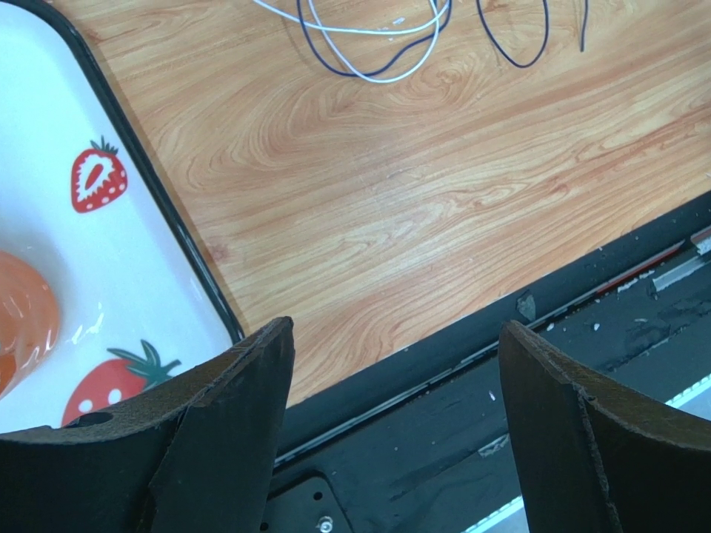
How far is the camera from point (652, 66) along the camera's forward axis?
37.0 centimetres

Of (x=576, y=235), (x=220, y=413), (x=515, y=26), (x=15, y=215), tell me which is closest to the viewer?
(x=220, y=413)

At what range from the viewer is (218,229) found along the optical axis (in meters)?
0.32

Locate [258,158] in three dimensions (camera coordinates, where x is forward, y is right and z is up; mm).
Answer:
(316, -62, 70)

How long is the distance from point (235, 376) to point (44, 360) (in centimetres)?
25.8

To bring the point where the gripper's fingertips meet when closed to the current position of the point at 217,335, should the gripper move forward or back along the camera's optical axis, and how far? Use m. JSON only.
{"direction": "forward", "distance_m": 0.165}

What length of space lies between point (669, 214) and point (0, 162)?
1.578 ft

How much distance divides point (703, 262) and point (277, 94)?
15.01 inches

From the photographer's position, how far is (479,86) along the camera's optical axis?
0.34m

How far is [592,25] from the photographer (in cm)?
35.5

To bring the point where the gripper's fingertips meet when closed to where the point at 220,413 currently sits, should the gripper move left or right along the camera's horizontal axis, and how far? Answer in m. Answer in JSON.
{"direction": "left", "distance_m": 0.037}

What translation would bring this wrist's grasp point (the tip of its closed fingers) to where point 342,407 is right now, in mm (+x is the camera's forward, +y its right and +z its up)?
(199, -22, -81)

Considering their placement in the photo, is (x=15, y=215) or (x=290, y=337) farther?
(x=15, y=215)

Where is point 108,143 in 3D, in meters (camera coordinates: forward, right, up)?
(0.293, -0.143, 0.072)

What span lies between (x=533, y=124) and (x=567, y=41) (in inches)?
2.74

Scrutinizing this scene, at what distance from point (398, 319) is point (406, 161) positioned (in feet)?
0.37

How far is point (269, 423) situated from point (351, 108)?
0.25 m

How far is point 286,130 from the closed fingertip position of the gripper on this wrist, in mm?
210

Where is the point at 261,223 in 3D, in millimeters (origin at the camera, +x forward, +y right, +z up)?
(321, -60, 28)

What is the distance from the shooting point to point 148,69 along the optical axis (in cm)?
29.9

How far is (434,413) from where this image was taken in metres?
0.36

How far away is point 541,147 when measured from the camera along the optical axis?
1.168ft

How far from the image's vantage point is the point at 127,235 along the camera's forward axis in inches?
11.87

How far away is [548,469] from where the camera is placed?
0.310 ft

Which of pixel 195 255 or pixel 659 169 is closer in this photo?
pixel 195 255

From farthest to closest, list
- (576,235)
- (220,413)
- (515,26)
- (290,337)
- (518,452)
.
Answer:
(576,235) > (515,26) > (290,337) > (518,452) > (220,413)

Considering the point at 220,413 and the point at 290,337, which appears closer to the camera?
the point at 220,413
